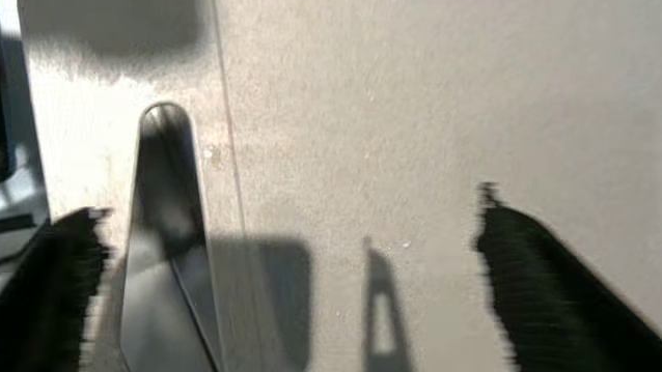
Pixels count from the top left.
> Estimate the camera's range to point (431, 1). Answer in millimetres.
That's 231 mm.
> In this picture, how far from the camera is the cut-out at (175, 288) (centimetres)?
Estimated at 21.7 cm.
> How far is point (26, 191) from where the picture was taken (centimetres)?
Roughly 75.2 cm.
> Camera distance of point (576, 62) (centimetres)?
It's roughly 24.3 cm from the lens.
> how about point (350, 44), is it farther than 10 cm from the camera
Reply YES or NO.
YES
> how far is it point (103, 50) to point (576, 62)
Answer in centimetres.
~15.7 cm
